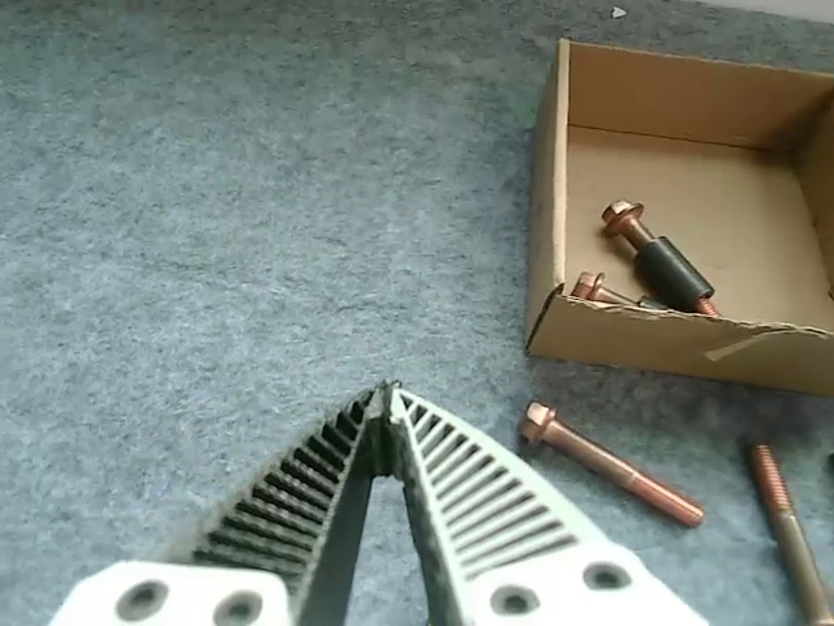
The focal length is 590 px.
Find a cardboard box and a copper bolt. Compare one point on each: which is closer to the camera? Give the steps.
Cardboard box: pixel (722, 146), depth ≈ 33.0 cm
Copper bolt: pixel (540, 424), depth ≈ 22.4 cm
Comparison: 22.4 < 33.0
Closer to the camera: copper bolt
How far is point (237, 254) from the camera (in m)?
0.279
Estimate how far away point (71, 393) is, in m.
0.238
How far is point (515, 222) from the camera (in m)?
0.298
